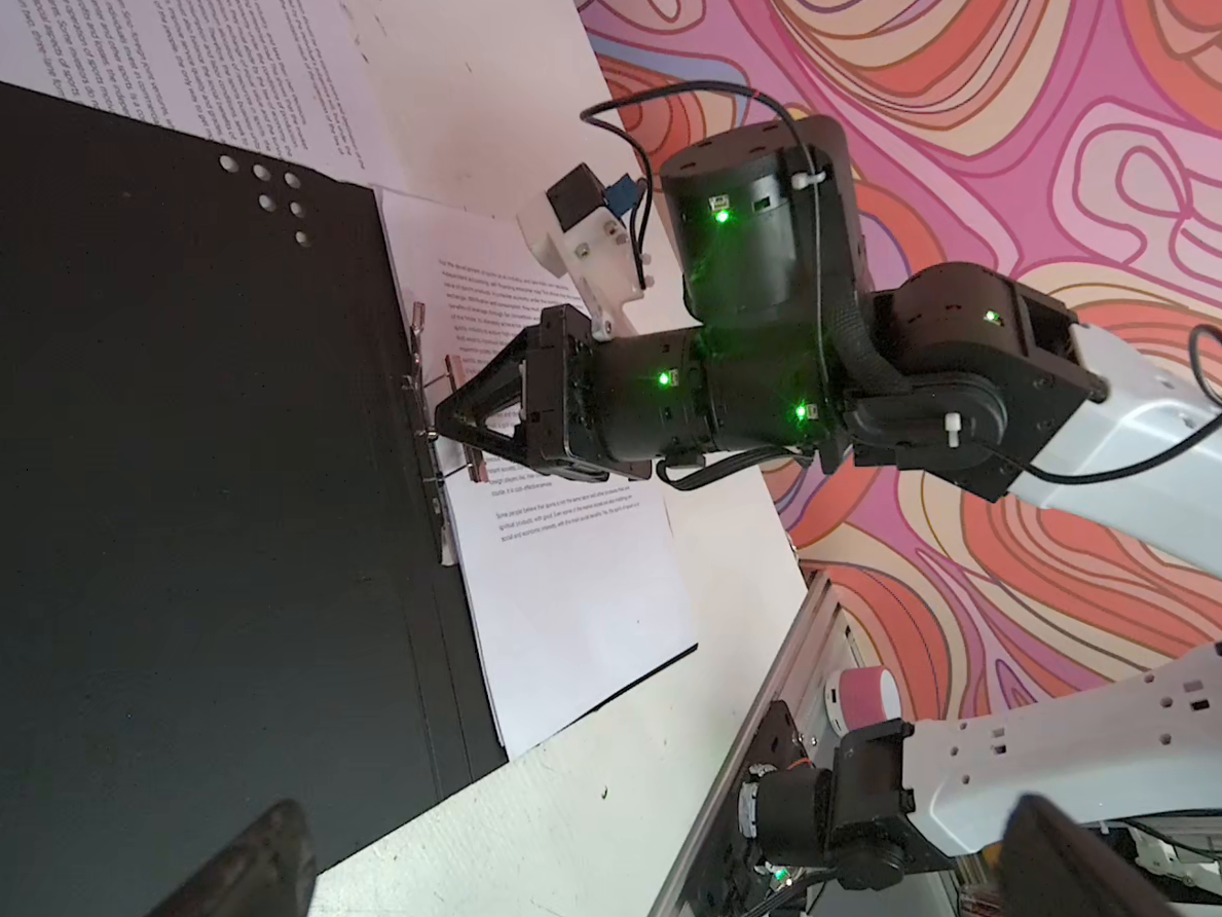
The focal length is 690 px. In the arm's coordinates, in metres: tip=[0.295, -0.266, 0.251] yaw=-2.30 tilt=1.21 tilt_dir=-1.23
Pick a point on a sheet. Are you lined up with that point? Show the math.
Sheet: pixel (579, 601)
Where the gripper would land, going straight down: (48, 856)
Gap right in the picture ≈ 0.237 m
Gap up in the picture ≈ 0.134 m
Picture right, in the arm's axes = (cos(yaw), sin(yaw)) = (cos(-2.30), sin(-2.30)) = (-0.666, -0.746)
Picture up, in the arm's axes = (-sin(yaw), cos(yaw)) = (0.746, -0.666)
Move = gap right × picture right + gap up × picture up = 0.237 × (-0.666, -0.746) + 0.134 × (0.746, -0.666) = (-0.058, -0.266) m
Goal = tip + move = (0.295, -0.266) + (-0.058, -0.266) = (0.237, -0.532) m
Length of the move = √((-0.058)² + (-0.266)²) = 0.272 m
Lined up (within 0.02 m)? 0.272 ≥ 0.02, so no
